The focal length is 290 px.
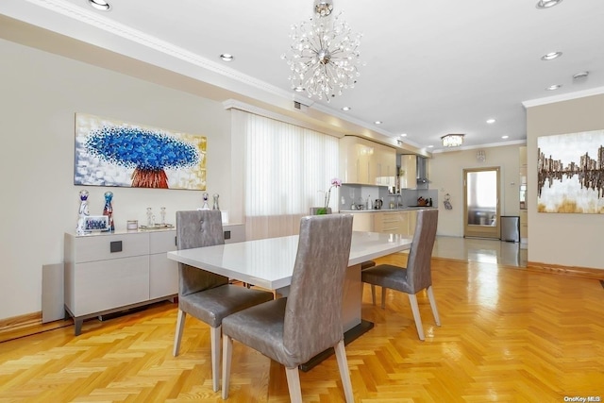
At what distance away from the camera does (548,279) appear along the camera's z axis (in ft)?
12.7

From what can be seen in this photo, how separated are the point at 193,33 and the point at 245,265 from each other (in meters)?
2.31

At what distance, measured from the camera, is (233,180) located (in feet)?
12.9

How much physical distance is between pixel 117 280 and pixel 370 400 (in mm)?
2274

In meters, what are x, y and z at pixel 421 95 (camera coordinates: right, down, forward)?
(1.76, -1.56, 4.25)

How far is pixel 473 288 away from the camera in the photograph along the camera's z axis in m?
3.50

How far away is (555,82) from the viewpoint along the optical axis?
3.75 m

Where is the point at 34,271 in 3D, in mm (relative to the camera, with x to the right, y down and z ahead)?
(-2359, 616, 2543)

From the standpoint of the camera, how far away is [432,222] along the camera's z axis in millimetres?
2414

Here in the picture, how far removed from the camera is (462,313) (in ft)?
9.00

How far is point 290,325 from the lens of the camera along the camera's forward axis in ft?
4.08

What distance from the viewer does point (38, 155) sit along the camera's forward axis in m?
2.54

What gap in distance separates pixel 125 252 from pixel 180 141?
1.47 meters

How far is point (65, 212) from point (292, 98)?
9.77 feet

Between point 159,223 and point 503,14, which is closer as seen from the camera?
point 503,14

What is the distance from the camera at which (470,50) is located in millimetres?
2955

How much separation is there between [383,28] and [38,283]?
12.5 ft

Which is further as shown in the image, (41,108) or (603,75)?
(603,75)

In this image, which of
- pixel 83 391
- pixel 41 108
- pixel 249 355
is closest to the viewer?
pixel 83 391

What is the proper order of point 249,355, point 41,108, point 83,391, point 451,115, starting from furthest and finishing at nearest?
point 451,115 → point 41,108 → point 249,355 → point 83,391

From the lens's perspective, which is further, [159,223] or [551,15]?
[159,223]

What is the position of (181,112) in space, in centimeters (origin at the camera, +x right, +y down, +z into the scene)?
(-146, -108, 351)

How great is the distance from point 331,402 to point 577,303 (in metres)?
3.06
